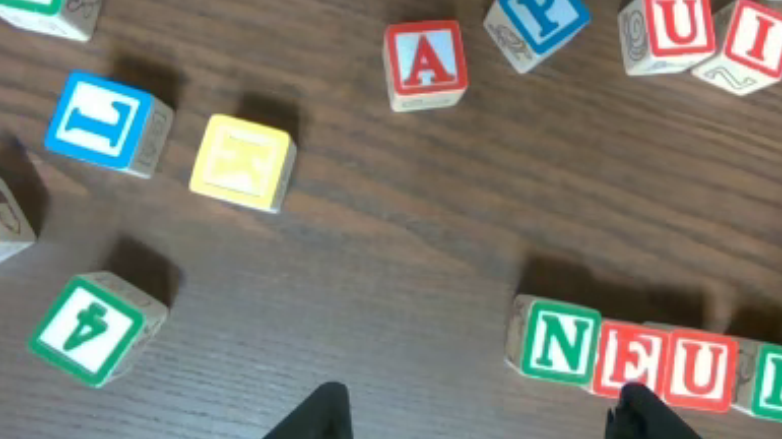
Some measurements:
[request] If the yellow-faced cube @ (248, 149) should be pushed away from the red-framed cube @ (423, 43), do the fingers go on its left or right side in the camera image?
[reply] Right
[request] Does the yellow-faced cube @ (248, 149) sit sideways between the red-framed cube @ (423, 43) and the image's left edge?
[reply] Yes
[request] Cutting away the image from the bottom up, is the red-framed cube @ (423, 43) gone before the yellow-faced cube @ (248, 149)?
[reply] No
